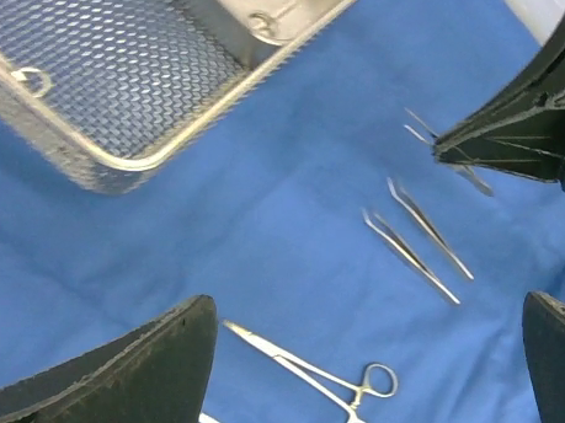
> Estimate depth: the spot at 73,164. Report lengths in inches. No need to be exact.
13in
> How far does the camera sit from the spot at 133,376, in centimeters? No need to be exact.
10cm
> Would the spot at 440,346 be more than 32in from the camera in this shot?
no
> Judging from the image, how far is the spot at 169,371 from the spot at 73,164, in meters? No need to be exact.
0.23m
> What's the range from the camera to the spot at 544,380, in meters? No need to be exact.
0.12m
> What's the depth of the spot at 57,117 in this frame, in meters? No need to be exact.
0.29m
